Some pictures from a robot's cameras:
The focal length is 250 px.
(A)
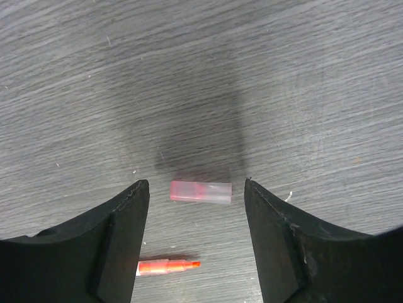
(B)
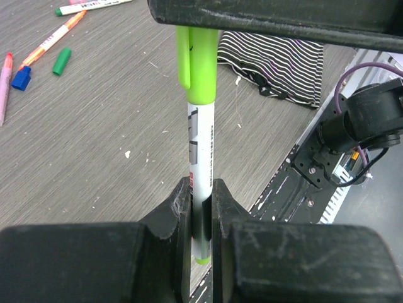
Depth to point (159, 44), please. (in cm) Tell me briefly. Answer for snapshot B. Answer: 40.8 cm.
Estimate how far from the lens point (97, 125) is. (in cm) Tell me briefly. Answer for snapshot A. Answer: Around 15.4 cm.
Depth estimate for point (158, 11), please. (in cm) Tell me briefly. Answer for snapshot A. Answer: That's 13.0 cm.
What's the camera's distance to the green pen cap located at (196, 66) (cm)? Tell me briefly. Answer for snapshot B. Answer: The camera is 8.5 cm from the green pen cap located at (196, 66).
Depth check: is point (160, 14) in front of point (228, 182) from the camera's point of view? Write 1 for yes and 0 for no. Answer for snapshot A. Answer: 1
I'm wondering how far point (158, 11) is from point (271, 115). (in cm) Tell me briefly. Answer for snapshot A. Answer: Around 8.4 cm, point to point.
